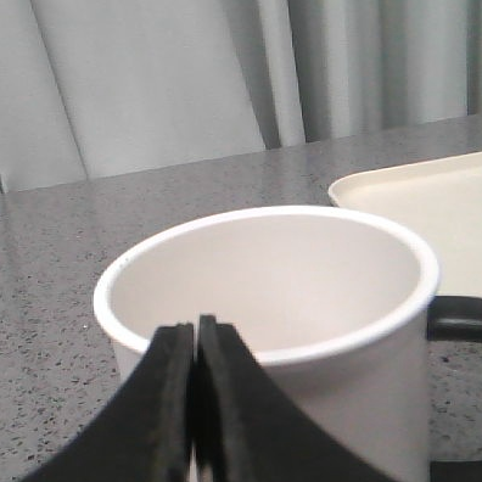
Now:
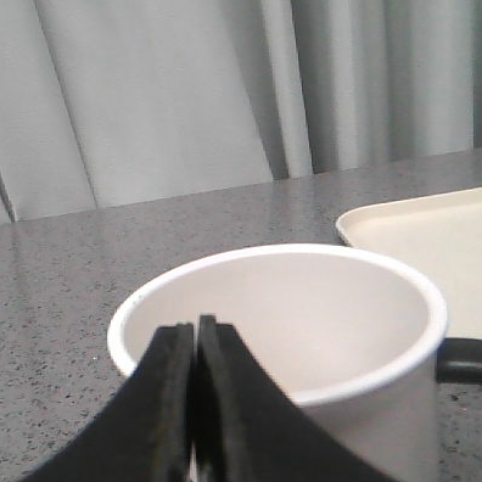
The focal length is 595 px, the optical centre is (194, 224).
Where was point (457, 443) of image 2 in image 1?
[447, 404]
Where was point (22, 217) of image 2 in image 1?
[12, 188]
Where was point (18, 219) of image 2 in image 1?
[8, 191]
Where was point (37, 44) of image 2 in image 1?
[22, 10]
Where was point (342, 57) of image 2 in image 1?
[335, 22]
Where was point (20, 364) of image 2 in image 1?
[9, 333]
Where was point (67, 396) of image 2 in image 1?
[57, 363]
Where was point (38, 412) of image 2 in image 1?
[28, 379]
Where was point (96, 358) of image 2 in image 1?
[87, 326]
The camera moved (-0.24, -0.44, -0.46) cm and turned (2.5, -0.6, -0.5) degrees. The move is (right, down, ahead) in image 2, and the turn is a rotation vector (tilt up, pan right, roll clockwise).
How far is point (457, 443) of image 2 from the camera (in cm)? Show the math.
In image 1: (447, 404)
Lens distortion: small
With the camera's turn undone = (447, 404) rotated by (-2.5, 0.6, 0.5) degrees = (456, 436)
Disparity in y = 436 - 443 = -7 px, too small to triangulate
Depth by eye ≈ 23.3 cm
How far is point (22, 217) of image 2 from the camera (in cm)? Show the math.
In image 1: (12, 188)
Lens distortion: small
With the camera's turn undone = (12, 188) rotated by (-2.5, 0.6, 0.5) degrees = (19, 213)
Disparity in y = 213 - 217 = -4 px, too small to triangulate
Depth by eye ≈ 63.6 cm
